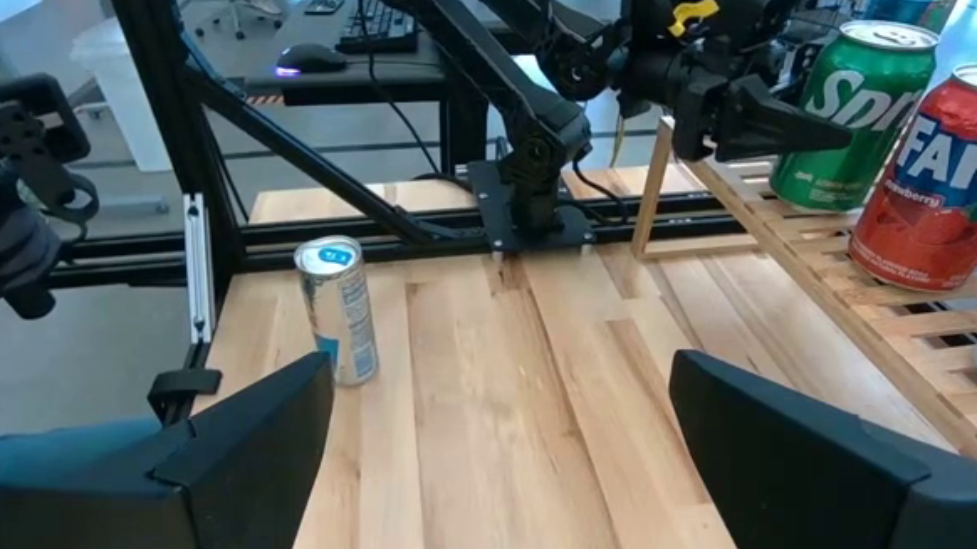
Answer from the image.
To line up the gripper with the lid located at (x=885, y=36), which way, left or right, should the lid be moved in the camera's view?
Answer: left
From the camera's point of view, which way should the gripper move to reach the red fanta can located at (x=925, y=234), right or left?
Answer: right
